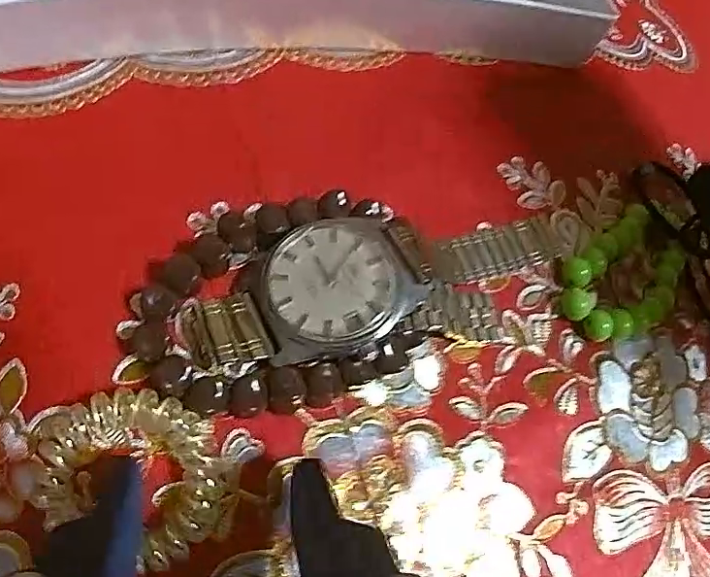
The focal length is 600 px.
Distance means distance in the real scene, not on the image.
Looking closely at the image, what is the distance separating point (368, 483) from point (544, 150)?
0.14 m

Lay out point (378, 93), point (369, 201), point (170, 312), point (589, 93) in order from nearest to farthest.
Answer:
1. point (170, 312)
2. point (369, 201)
3. point (378, 93)
4. point (589, 93)

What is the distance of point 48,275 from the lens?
0.443ft

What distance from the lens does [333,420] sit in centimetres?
14.3

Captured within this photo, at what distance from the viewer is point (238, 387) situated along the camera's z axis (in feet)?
0.44

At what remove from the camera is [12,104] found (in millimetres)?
152

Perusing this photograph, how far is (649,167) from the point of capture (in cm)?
22.1

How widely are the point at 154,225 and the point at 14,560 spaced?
9.1cm

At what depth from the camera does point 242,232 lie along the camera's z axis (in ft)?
0.49

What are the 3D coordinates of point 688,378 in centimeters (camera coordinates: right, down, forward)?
(12.1, 2.8, 18.9)

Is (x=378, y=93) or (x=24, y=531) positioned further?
(x=378, y=93)

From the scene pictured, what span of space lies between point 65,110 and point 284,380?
0.10 m

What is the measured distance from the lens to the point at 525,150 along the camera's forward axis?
20.4 cm

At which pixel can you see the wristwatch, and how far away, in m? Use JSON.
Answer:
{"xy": [342, 294], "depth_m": 0.142}

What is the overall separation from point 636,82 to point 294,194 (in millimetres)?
192

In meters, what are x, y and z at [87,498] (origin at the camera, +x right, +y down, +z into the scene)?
(-0.058, 0.047, 0.117)

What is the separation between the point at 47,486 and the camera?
116mm

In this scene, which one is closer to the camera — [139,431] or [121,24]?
[139,431]

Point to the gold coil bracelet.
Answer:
[139,469]
